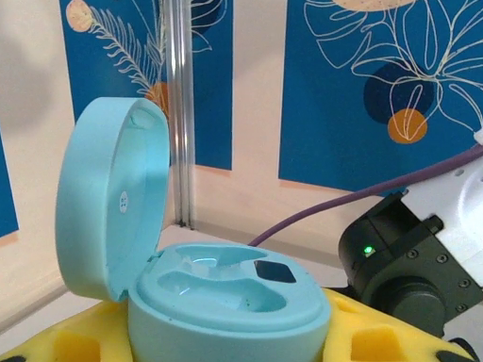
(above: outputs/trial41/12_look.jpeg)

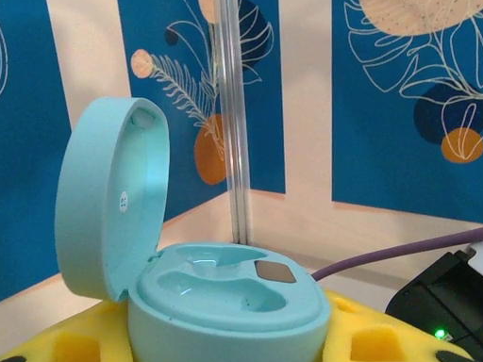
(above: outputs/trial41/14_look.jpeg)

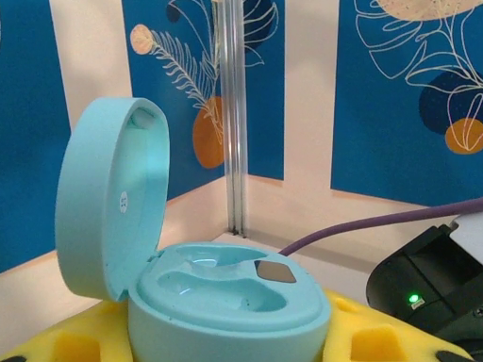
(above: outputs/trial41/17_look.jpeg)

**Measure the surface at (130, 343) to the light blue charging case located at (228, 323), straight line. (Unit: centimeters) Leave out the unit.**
2.1

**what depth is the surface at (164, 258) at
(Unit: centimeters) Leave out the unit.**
8.2

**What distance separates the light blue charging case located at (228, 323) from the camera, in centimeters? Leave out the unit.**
5.8

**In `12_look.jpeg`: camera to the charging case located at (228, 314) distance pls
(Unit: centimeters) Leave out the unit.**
5.9

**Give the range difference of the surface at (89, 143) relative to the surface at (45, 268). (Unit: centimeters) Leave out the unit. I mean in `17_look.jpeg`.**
-49.4

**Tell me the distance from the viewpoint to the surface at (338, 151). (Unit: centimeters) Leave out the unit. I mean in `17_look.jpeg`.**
76.0

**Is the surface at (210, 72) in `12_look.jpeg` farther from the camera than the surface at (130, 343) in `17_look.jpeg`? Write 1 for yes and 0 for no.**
1

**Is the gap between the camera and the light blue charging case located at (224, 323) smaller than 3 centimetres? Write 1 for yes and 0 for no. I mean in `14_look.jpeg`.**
0

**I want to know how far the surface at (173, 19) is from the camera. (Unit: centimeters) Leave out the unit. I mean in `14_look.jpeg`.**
71.1

